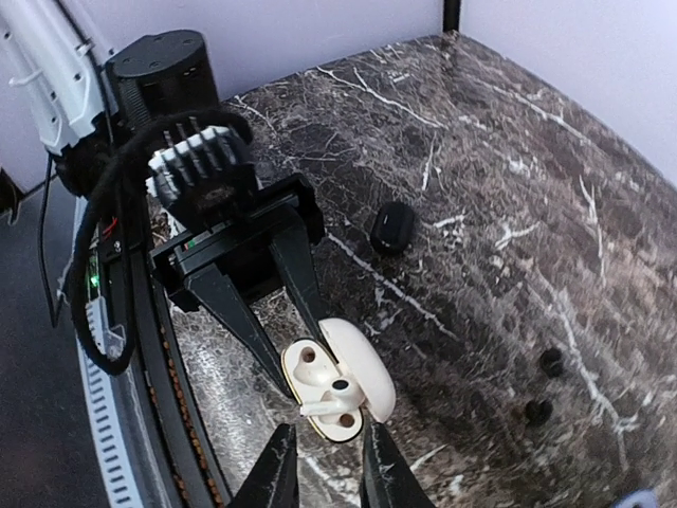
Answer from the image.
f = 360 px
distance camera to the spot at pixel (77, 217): 18.4 inches
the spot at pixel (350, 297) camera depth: 13.8 inches
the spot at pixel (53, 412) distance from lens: 11.7 inches
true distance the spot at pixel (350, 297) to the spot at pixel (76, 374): 12.6 inches
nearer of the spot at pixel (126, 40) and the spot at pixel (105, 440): the spot at pixel (105, 440)
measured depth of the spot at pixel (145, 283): 15.2 inches
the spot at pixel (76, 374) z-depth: 12.8 inches
